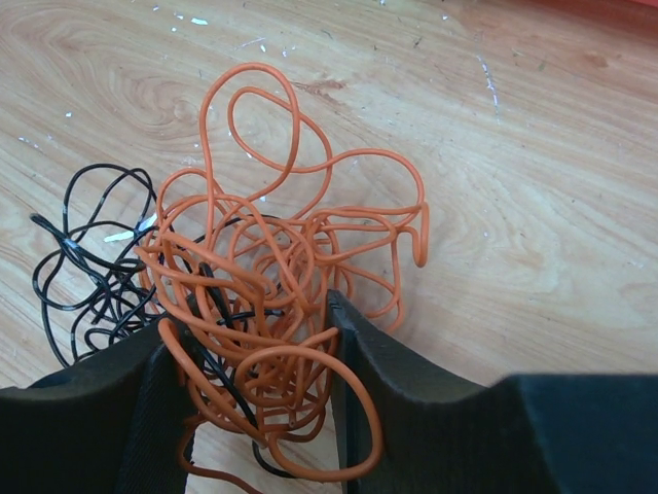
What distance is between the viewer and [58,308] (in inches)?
6.92

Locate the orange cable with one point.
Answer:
(286, 206)

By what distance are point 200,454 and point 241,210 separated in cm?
9.5

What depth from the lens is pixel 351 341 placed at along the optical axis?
4.05 inches

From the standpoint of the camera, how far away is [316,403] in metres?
0.14

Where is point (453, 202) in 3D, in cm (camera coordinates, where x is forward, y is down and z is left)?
(17.9, -1.8, -4.8)

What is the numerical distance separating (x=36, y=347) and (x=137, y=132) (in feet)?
0.34

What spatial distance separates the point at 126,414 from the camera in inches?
2.81

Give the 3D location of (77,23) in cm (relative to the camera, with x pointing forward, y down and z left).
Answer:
(21.7, -11.7, 13.2)

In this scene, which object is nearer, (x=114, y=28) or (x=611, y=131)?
(x=611, y=131)

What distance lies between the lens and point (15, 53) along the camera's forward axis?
216 millimetres

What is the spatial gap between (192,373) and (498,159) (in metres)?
0.14

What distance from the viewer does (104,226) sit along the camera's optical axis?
18.6 cm

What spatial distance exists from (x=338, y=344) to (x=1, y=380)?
0.500ft

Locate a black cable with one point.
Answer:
[85, 272]

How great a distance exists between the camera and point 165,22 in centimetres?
21.3

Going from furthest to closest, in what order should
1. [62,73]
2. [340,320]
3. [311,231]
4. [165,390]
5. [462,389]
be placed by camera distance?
[62,73], [311,231], [340,320], [165,390], [462,389]

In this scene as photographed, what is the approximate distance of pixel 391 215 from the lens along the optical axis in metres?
0.18

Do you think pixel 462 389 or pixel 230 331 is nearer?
pixel 462 389
